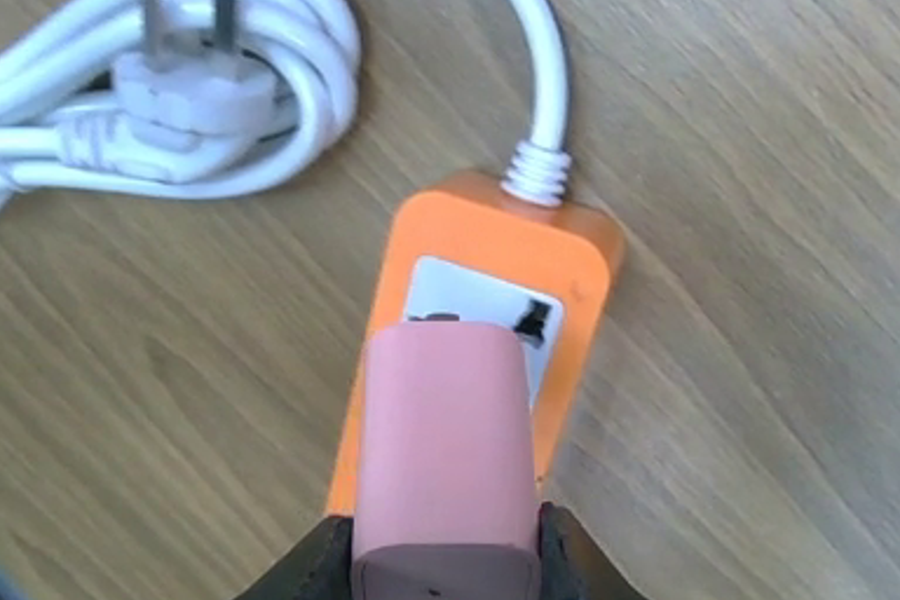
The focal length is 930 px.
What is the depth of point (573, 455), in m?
0.240
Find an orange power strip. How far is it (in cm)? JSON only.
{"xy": [563, 251], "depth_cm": 19.3}
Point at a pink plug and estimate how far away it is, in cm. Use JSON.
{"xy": [444, 512], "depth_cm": 12.7}
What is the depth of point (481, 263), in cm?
19.7
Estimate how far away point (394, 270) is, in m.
0.203
